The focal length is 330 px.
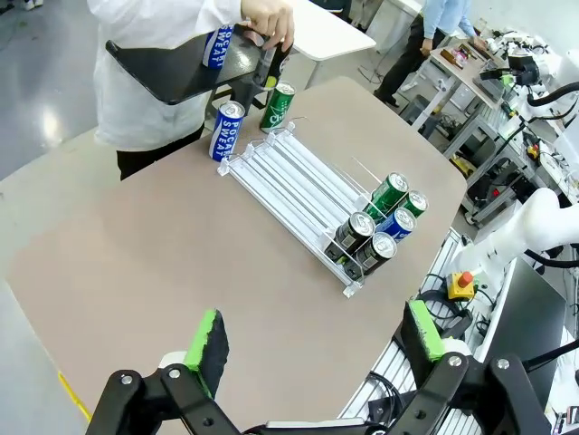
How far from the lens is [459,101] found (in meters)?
3.040

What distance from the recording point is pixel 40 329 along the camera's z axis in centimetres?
40.4

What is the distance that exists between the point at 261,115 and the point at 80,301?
2.017 feet

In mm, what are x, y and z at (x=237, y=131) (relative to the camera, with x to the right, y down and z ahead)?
(-118, -206, 635)

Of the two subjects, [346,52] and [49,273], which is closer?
[49,273]

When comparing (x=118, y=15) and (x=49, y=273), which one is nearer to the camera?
(x=118, y=15)

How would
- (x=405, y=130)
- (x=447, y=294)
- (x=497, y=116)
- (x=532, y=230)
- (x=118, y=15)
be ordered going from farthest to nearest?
(x=497, y=116) > (x=405, y=130) > (x=447, y=294) > (x=532, y=230) > (x=118, y=15)

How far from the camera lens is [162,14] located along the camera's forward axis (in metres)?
0.426

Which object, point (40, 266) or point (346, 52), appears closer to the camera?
point (40, 266)

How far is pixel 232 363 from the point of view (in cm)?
50.3

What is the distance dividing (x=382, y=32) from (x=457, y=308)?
349.6cm

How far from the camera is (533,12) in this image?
2403 millimetres

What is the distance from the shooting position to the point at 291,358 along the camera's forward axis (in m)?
0.542

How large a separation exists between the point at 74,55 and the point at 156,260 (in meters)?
2.509

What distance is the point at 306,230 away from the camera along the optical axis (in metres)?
0.679

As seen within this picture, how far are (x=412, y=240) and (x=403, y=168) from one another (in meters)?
0.255

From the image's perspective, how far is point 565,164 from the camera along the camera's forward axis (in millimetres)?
1937

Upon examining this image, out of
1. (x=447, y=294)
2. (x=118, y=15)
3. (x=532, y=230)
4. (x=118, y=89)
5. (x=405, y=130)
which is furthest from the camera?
(x=405, y=130)

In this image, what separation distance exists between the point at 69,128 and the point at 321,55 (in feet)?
5.137

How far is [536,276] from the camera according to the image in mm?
1045

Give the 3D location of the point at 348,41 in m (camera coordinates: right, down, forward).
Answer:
(0.253, -0.909, 1.353)

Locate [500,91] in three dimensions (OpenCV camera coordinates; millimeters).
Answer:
(1301, -900, 1648)

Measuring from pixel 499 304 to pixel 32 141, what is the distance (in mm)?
2461
